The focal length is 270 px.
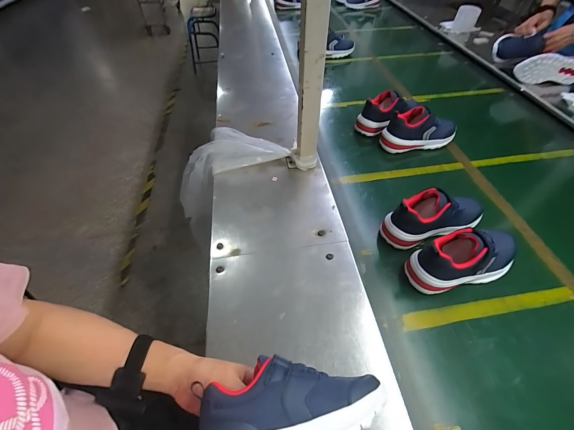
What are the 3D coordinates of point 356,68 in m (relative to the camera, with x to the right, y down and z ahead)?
(0.314, -0.657, 1.206)

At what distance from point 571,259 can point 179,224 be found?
1679mm

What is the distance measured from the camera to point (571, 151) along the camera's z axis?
771mm

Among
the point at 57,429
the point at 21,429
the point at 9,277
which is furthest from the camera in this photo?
the point at 9,277

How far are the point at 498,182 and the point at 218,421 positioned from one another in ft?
3.890

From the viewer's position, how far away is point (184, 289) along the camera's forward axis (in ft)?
3.978

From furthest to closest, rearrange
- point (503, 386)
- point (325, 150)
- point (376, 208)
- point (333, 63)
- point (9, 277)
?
point (333, 63) > point (325, 150) > point (376, 208) > point (503, 386) > point (9, 277)

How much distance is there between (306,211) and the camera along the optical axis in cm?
58.0

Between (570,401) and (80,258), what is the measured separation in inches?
68.28

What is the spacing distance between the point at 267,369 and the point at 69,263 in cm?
146.9

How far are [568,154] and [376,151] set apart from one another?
1.784 feet

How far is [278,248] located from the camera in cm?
52.1

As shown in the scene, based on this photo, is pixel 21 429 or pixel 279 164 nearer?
pixel 21 429

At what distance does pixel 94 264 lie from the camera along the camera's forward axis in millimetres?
1320

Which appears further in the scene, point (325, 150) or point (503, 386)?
point (325, 150)

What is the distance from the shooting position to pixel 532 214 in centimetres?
101.1

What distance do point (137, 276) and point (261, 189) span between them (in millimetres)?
956

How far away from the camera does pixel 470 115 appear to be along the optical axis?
1.062 m

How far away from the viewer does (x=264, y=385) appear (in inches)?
11.37

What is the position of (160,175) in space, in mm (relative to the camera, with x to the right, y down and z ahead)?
(-772, -241, 1643)

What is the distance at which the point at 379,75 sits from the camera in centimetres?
122.1

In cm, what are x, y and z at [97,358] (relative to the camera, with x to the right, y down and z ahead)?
(-22.4, 17.0, 31.8)

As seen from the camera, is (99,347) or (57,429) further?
(99,347)
